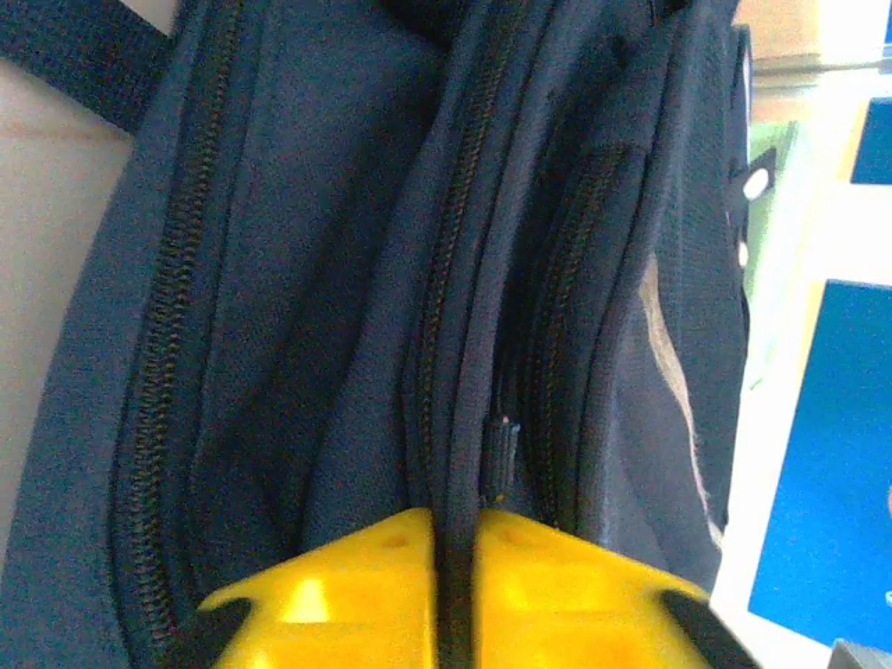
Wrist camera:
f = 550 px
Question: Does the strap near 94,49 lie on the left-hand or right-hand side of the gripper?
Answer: I'd say left.

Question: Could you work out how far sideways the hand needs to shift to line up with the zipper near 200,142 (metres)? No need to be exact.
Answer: Should be 0.05 metres to the left.

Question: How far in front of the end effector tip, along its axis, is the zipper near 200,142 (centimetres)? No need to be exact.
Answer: 5 centimetres more.

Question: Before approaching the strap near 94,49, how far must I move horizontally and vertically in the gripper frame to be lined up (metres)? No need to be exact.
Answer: Shift 0.08 metres to the left and 0.08 metres up.

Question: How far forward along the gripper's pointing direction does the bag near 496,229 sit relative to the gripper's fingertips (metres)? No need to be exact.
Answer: Looks like 0.02 metres.

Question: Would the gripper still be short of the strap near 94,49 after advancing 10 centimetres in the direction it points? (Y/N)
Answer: N

